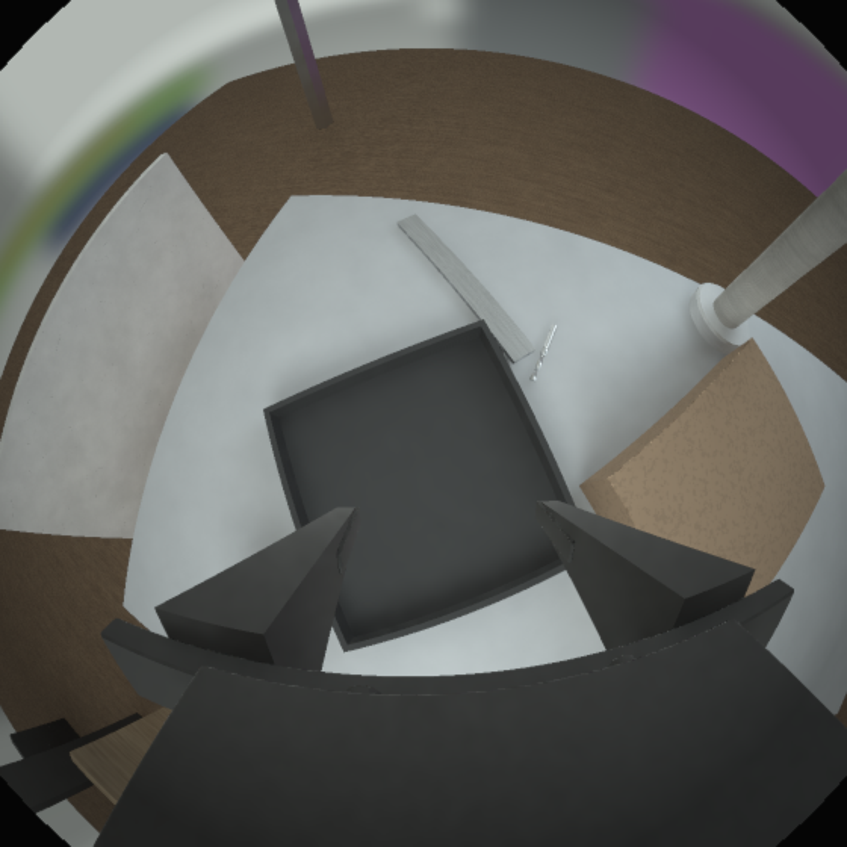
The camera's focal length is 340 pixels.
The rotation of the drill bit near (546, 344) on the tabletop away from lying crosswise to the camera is 63 deg.
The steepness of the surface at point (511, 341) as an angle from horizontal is 1 deg.
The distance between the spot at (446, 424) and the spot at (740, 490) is 26 cm.
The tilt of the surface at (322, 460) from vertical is 90 deg.
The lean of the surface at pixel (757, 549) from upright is 90 deg.
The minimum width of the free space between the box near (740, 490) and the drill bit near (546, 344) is 9 cm.
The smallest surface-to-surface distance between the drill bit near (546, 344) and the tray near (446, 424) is 2 cm.
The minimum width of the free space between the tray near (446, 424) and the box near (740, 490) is 2 cm.
